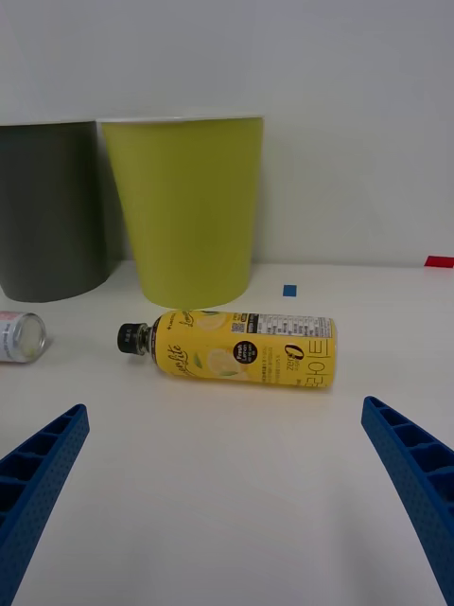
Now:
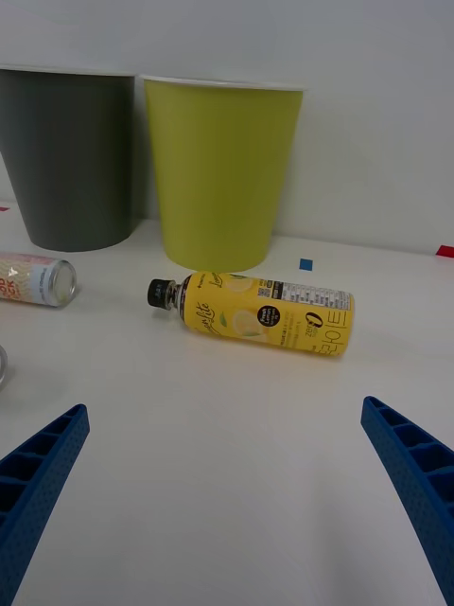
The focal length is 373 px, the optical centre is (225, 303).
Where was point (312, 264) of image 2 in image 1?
[296, 290]
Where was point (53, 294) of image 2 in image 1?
[19, 350]
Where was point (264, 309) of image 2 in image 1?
[239, 345]
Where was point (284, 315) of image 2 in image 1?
[261, 350]
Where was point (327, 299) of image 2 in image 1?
[306, 328]
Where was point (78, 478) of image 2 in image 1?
[32, 567]
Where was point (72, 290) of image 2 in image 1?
[42, 343]
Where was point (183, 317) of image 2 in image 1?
[156, 362]
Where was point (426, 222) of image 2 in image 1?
[409, 234]
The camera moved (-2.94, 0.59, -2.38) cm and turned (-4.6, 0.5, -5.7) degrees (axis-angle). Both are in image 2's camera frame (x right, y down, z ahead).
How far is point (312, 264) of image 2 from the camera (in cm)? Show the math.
Match in image 1: (296, 290)
Lens distortion: small
Corrected for the turn = (296, 290) rotated by (4.6, -0.5, 5.7) degrees = (295, 267)
Parallax in x = 295 - 312 = -17 px
Pixels from centre = 295 - 225 = 70 px
Depth = (focal length × move right - pixels from centre × move ahead) / parallax = (373 × (-2.94) - 70 × (-2.38)) / (-17) = (-1096.62 - (-166.6)) / (-17) = -930.02 / (-17) = 54.7 cm
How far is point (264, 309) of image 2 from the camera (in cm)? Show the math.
Match in image 1: (239, 345)
Lens distortion: small
Corrected for the turn = (239, 345) rotated by (4.6, -0.5, 5.7) degrees = (233, 316)
Parallax in x = 233 - 264 = -31 px
Pixels from centre = 233 - 225 = 8 px
Depth = (focal length × move right - pixels from centre × move ahead) / parallax = (373 × (-2.94) - 8 × (-2.38)) / (-31) = (-1096.62 - (-19.04)) / (-31) = -1077.58 / (-31) = 34.8 cm
